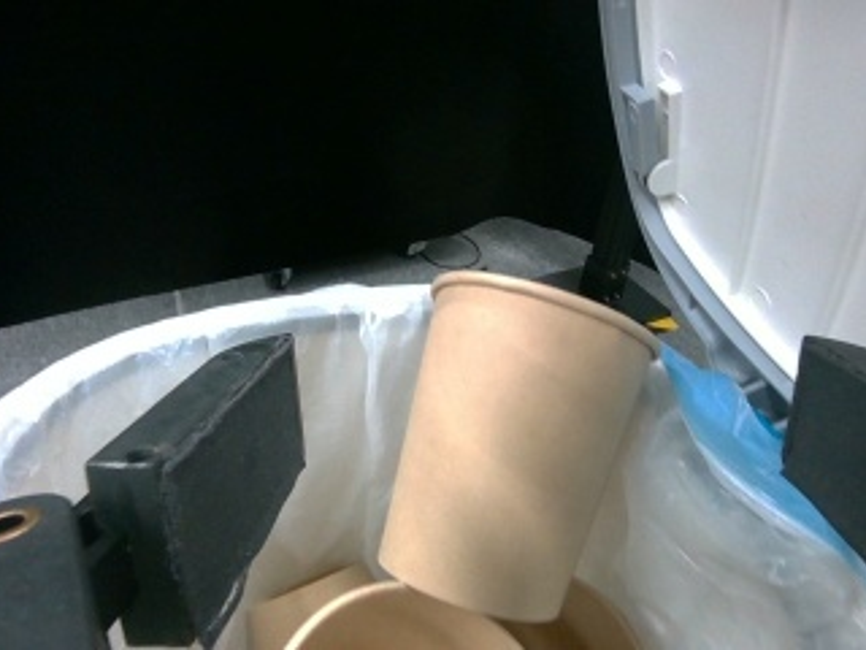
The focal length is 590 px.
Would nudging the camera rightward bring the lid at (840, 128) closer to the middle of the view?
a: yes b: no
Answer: a
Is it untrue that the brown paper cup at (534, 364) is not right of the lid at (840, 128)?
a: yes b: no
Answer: b
